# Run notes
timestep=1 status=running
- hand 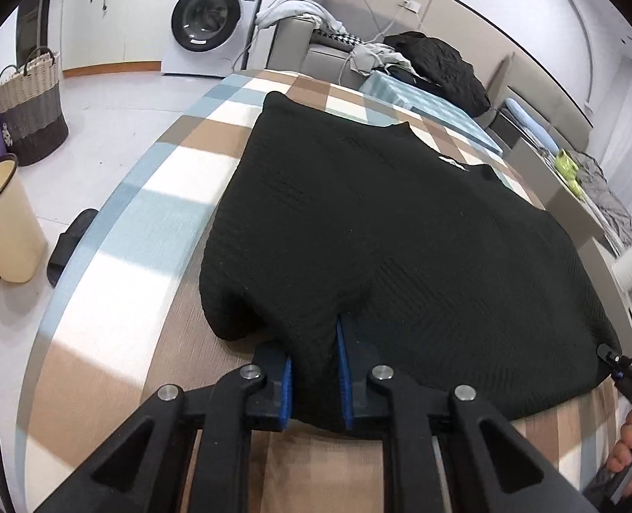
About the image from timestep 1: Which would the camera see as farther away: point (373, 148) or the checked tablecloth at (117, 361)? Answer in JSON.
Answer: {"result": "point (373, 148)"}
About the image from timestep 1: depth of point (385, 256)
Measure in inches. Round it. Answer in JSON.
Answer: {"result_in": 8}
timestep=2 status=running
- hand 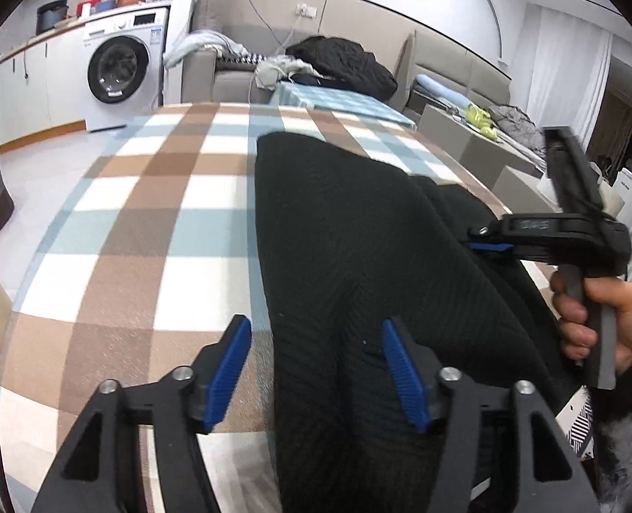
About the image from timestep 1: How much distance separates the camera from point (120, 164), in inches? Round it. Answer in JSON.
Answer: {"result_in": 35}
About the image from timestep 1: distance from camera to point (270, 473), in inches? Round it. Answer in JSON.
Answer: {"result_in": 4}
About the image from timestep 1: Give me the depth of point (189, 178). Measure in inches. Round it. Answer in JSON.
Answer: {"result_in": 8}
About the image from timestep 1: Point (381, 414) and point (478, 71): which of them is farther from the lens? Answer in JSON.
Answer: {"result": "point (478, 71)"}
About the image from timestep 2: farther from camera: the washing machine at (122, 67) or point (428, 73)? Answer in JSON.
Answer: {"result": "point (428, 73)"}
